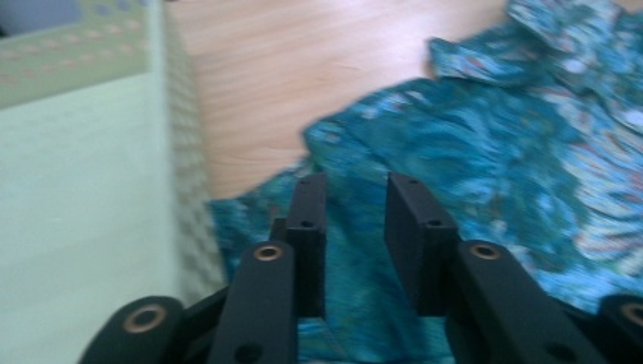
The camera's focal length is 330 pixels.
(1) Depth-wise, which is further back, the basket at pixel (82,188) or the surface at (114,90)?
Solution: surface at (114,90)
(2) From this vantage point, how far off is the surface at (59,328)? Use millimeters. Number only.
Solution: 170
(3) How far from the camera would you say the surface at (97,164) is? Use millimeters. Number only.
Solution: 225
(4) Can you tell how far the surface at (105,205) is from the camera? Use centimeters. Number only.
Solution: 20.7
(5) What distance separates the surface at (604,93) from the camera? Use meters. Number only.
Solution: 0.219
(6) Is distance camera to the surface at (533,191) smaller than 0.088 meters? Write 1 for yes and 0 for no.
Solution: 0
